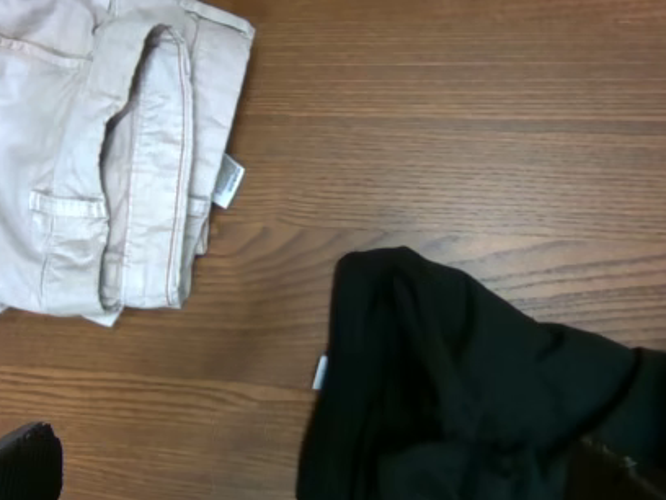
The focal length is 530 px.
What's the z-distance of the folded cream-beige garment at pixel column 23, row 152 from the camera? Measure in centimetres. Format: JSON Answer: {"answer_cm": 36.0}
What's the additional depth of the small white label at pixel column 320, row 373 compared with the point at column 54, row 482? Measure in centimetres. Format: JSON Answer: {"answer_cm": 30.8}
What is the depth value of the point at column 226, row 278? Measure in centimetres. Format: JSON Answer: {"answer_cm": 41.3}
